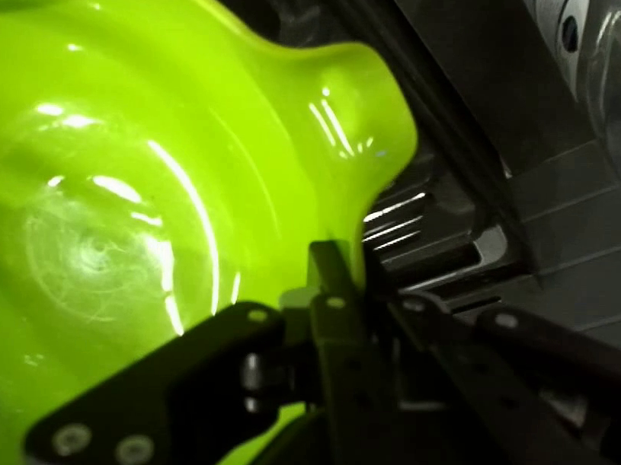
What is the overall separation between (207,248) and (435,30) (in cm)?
24.6

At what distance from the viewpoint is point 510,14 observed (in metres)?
0.369

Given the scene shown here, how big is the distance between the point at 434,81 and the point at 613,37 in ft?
0.526

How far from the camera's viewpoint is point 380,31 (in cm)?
31.3

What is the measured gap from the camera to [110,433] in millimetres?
83

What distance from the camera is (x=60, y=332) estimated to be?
0.656 feet

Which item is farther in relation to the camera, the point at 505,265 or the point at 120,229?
the point at 505,265

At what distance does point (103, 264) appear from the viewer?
0.201 metres

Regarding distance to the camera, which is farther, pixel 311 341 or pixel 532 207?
pixel 532 207

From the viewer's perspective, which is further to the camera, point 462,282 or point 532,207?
point 532,207

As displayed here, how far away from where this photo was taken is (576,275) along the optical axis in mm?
405

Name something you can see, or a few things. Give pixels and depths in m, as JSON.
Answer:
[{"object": "curved lug", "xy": [359, 120], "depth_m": 0.168}]

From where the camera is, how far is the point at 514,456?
3.15 inches

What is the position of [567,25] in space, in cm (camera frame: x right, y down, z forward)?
(10.5, -8.6, 24.4)

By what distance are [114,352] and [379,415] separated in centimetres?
14.5

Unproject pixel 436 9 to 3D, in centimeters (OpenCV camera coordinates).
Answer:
(7.8, -14.1, 36.1)

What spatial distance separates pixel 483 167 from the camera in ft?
1.298
